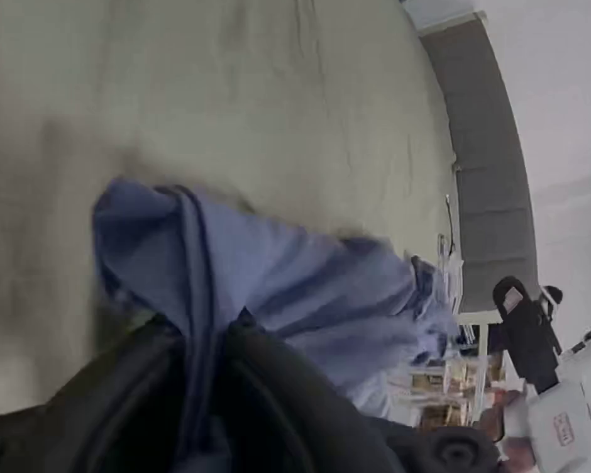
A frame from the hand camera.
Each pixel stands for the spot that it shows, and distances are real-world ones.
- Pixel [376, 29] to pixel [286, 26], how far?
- roughly 394 mm
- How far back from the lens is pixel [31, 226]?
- roughly 94 mm
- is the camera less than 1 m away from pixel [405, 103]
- yes
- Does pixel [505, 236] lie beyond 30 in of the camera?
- yes
